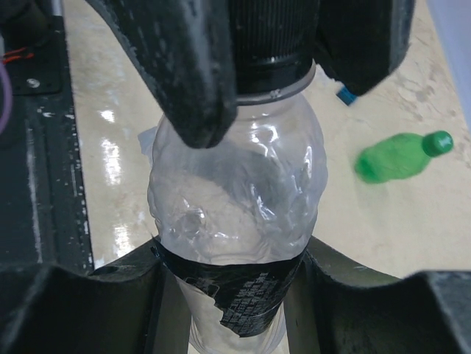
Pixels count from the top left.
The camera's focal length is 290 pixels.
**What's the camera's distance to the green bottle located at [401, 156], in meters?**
Roughly 0.393 m.

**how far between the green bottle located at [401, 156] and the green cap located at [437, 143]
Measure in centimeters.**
Roughly 4.9 cm.

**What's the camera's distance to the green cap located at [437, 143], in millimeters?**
Roughly 351 mm.

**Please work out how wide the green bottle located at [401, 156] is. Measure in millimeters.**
Roughly 62 mm.

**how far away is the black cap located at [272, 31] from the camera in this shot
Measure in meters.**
Roughly 0.050 m.

